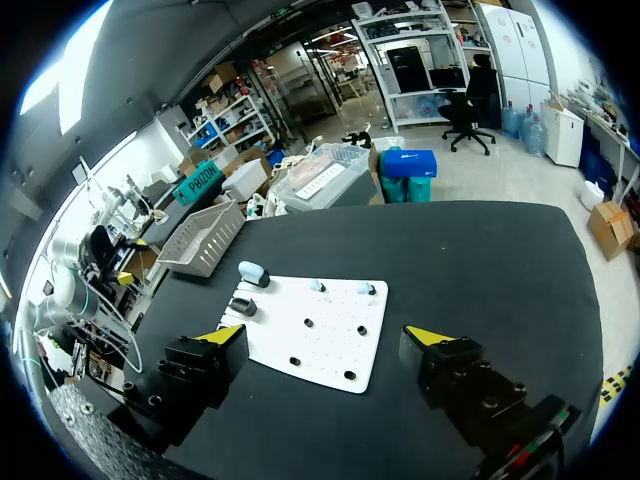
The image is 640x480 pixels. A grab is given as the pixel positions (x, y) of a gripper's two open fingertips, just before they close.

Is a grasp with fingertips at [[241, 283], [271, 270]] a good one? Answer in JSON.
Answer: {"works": false, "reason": "slips"}

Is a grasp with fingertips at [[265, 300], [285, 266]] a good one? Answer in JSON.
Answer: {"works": false, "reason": "misses"}

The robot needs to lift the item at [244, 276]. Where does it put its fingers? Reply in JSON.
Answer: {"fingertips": [[250, 291], [262, 264]]}

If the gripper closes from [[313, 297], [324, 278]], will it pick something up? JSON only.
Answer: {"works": true}

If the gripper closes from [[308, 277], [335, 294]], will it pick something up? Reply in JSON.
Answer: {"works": true}

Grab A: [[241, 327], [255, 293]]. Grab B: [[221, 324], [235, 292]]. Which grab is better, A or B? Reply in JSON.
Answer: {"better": "A", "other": "misses"}

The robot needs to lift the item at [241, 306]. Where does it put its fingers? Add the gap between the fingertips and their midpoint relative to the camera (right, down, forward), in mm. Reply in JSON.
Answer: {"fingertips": [[240, 325], [253, 295]], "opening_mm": 62, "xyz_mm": [-138, 106, 350]}

